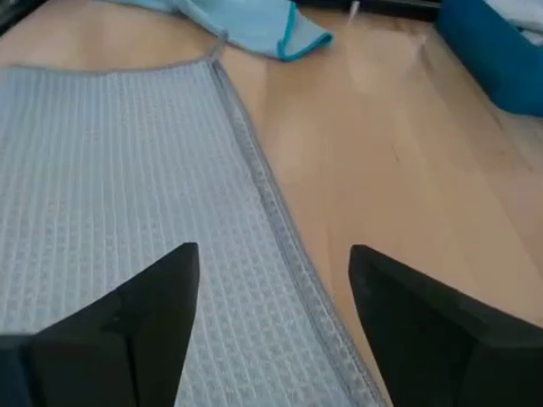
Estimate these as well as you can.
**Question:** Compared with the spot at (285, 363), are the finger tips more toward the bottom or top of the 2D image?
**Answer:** Top

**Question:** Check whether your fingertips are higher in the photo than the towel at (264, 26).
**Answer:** Nope

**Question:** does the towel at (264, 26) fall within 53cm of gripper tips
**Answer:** Yep

